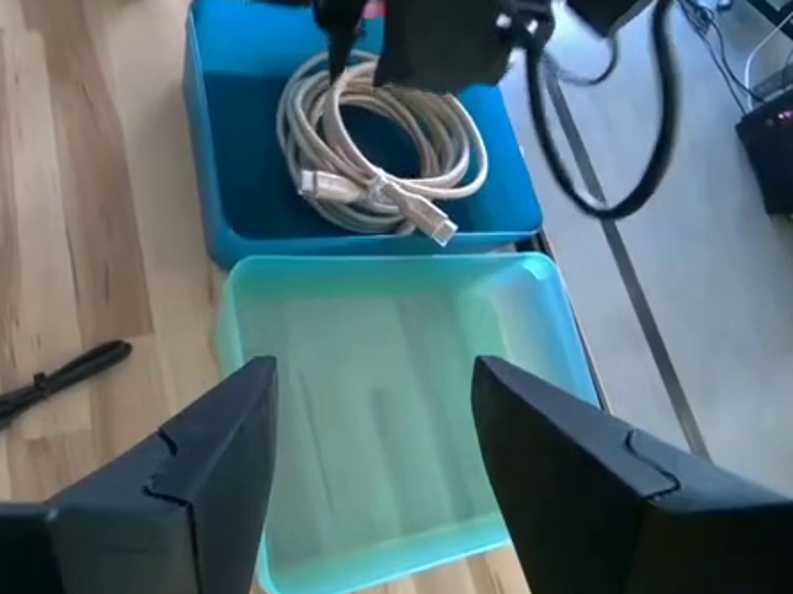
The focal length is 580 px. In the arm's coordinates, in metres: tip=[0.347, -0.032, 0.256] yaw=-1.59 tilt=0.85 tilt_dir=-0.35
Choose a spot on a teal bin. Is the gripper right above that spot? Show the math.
Teal bin: at (376, 326)
Where the gripper would land: (188, 491)
Error right in the picture ≈ 0.124 m
Error up in the picture ≈ 0.119 m
Picture right, in the arm's axes = (cos(yaw), sin(yaw)) = (cos(-1.59), sin(-1.59)) = (-0.019, -1.000)
Picture up, in the arm's axes = (-sin(yaw), cos(yaw)) = (1.000, -0.019)
Move = error right × picture right + error up × picture up = 0.124 × (-0.019, -1.000) + 0.119 × (1.000, -0.019) = (0.117, -0.126) m
New position = tip + move = (0.347, -0.032) + (0.117, -0.126) = (0.464, -0.158) m
Distance to move = √(0.117² + (-0.126)²) = 0.172 m
Lined up (within 0.02 m)? 0.172 ≥ 0.02, so no
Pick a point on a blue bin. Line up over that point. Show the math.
Blue bin: at (253, 40)
Where the gripper would land: (188, 491)
Error right in the picture ≈ 0.006 m
Error up in the picture ≈ 0.309 m
Picture right, in the arm's axes = (cos(yaw), sin(yaw)) = (cos(-1.59), sin(-1.59)) = (-0.019, -1.000)
Picture up, in the arm's axes = (-sin(yaw), cos(yaw)) = (1.000, -0.019)
Move = error right × picture right + error up × picture up = 0.006 × (-0.019, -1.000) + 0.309 × (1.000, -0.019) = (0.309, -0.012) m
New position = tip + move = (0.347, -0.032) + (0.309, -0.012) = (0.656, -0.044) m
Distance to move = √(0.309² + (-0.012)²) = 0.309 m
Lined up already (within 0.02 m)? 0.309 ≥ 0.02, so no
